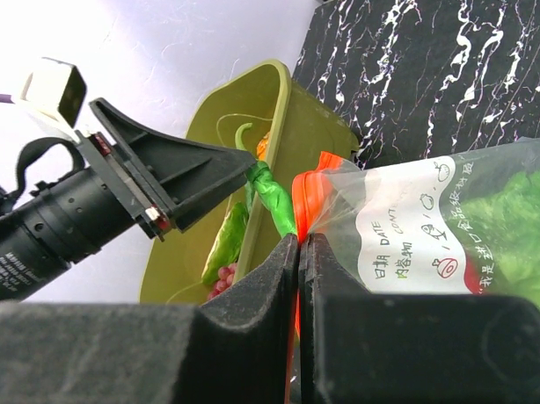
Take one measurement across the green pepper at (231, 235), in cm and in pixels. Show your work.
True size: about 14.0 cm
Endpoints: (210, 285), (245, 205)
Apparent size = sqrt((245 - 210)^2 + (285 - 205)^2) = 87 px
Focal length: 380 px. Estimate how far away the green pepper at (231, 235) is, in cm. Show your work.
Distance = focal length * true size / apparent size = 380 * 14.0 / 87 = 61.1 cm
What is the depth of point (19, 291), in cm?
25.6
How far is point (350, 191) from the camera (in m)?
0.16
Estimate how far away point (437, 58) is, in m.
0.52
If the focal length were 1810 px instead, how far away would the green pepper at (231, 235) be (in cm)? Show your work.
Distance = focal length * true size / apparent size = 1810 * 14.0 / 87 = 291.3 cm
